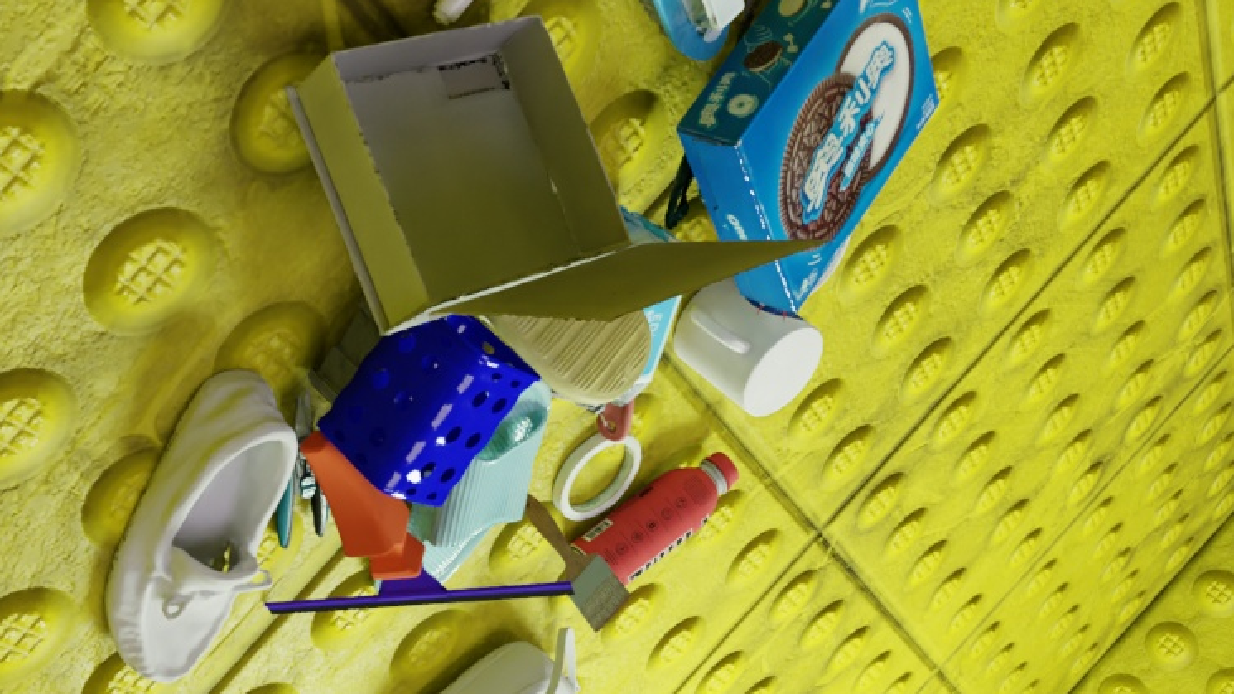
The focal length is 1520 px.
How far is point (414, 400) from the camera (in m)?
0.97
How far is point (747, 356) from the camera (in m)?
1.25
